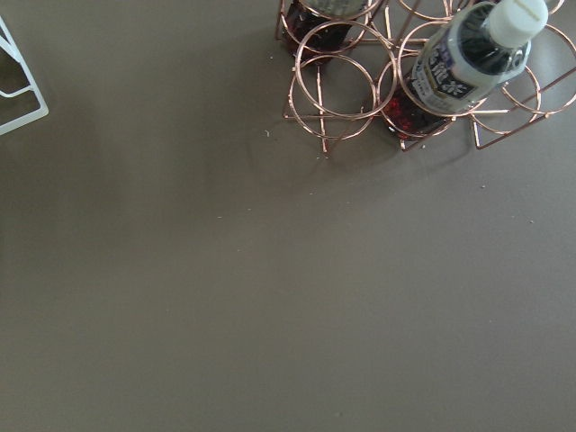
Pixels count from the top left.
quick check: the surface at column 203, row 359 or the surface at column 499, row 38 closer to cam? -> The surface at column 499, row 38
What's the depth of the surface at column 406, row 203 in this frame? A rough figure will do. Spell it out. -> Four hundred sixty-three millimetres
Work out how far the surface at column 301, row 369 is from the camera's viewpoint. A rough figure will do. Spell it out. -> Four hundred twenty-nine millimetres
